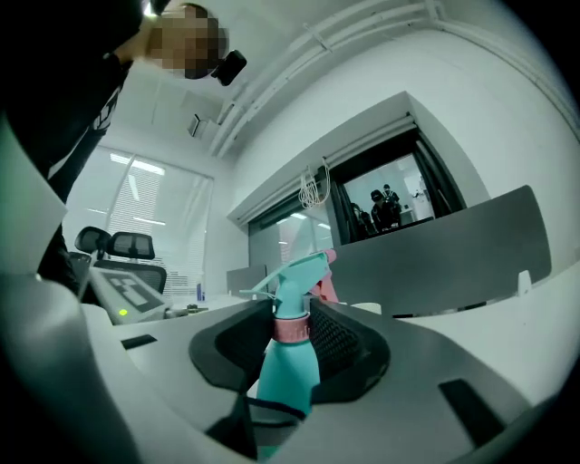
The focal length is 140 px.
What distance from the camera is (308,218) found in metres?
1.423

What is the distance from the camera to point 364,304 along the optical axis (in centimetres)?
28.9

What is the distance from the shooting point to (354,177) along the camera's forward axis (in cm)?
108.1

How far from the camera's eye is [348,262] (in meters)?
0.429

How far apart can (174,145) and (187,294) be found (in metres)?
2.035

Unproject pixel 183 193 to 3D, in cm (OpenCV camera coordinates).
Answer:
(-139.3, -52.0, 147.6)

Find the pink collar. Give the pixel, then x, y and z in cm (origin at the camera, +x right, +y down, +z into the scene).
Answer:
(292, 329), at (0.1, 6.5, 8.2)

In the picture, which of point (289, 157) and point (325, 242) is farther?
point (325, 242)

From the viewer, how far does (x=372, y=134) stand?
721 mm

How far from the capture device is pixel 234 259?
1.744m

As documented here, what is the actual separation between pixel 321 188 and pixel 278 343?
3.580 ft

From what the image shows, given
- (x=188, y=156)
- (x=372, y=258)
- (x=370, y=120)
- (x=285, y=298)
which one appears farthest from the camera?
(x=188, y=156)

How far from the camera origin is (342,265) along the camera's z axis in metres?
0.444

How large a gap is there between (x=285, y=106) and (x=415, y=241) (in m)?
1.870

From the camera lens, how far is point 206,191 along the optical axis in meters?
1.692

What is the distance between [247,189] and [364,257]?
1391 mm

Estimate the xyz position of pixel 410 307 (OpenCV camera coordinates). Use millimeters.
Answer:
(321, 199, 270)

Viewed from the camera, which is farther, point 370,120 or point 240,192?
point 240,192
